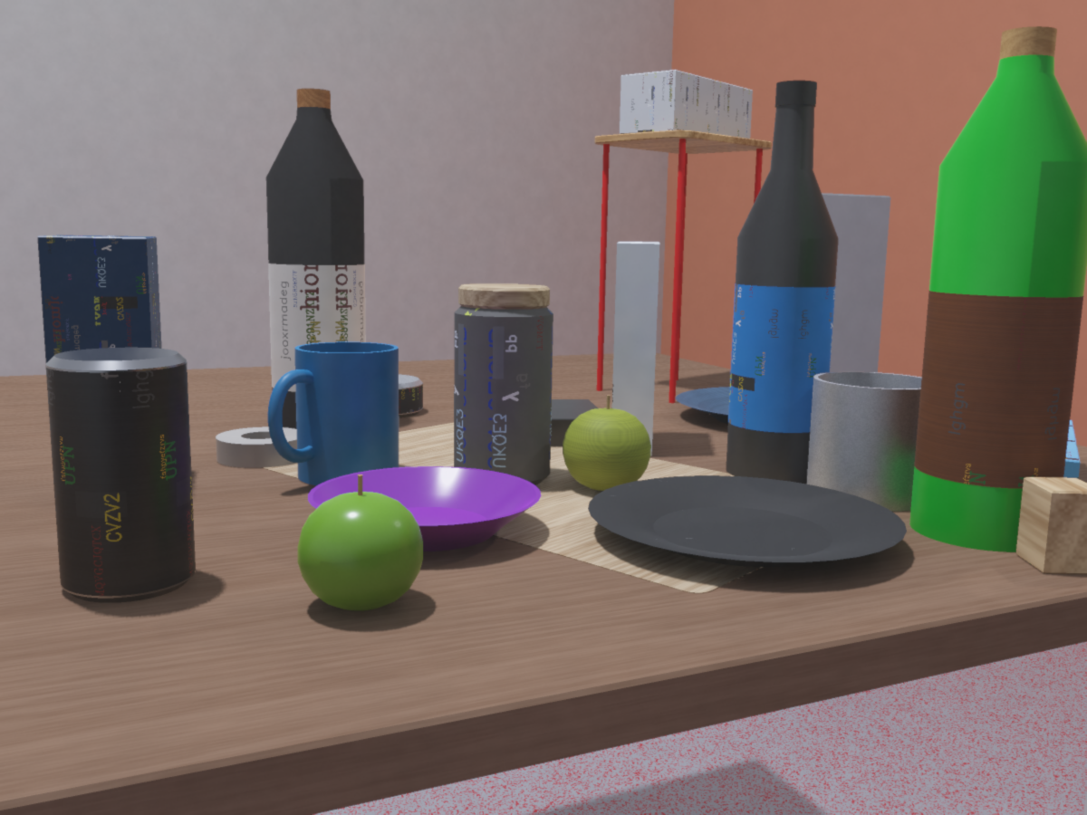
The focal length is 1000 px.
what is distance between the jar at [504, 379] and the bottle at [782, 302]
0.22 m
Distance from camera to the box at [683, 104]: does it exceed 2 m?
nope
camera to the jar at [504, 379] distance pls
0.71 m
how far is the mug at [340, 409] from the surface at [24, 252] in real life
2.87 m
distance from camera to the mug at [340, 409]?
0.72 m
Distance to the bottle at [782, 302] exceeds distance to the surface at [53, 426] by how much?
0.25 m
